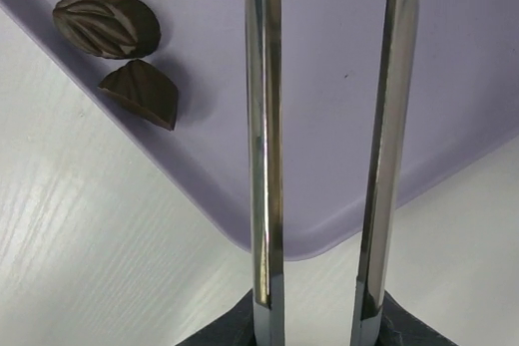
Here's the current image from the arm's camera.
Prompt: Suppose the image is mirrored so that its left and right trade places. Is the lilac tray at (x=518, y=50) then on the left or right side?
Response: left

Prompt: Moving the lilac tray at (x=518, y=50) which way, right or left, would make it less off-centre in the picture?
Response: left

